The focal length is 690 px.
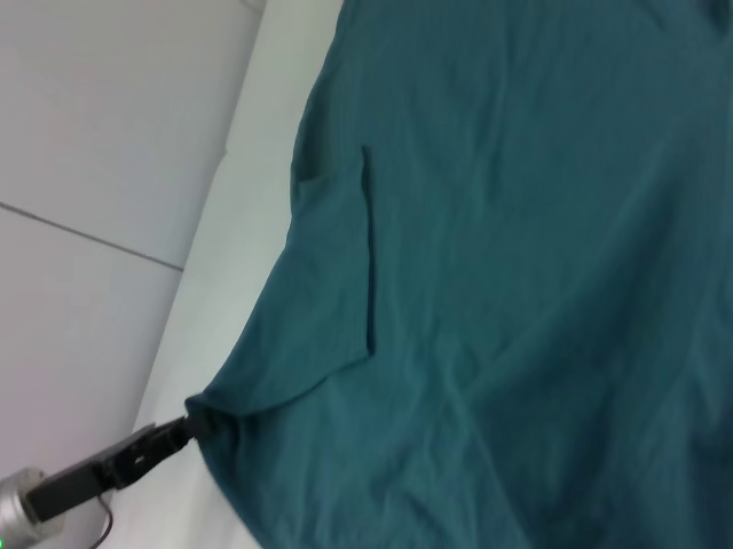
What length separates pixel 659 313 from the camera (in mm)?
264

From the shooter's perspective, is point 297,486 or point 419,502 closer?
point 419,502

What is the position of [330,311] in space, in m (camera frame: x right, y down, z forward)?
(-0.030, 0.024, 0.487)

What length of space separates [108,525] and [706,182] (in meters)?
0.720

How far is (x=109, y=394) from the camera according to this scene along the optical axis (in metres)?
0.839

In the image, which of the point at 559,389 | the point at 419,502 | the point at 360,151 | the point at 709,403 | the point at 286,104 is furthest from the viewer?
the point at 286,104

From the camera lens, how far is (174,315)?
2.787 feet

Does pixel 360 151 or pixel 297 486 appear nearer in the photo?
pixel 297 486

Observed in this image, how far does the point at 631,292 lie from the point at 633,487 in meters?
0.074

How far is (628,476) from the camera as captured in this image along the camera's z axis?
0.253 m

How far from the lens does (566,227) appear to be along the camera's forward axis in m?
0.322

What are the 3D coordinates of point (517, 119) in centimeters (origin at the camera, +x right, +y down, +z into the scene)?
(7.9, -8.7, 38.4)

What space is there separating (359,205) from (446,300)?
0.500ft

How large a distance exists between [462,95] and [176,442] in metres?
0.323

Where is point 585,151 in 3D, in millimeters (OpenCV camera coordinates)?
(100, -60, 328)

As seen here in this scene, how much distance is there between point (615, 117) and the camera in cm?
31.9

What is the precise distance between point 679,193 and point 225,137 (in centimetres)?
75.8

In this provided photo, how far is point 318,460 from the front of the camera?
0.434 metres

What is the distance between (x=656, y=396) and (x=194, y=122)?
78.7 centimetres

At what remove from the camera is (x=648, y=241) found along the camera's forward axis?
275 mm

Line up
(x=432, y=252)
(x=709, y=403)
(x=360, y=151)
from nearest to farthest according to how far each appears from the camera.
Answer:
(x=709, y=403) < (x=432, y=252) < (x=360, y=151)

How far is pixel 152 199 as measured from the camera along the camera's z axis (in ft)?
2.899

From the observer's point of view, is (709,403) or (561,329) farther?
(561,329)
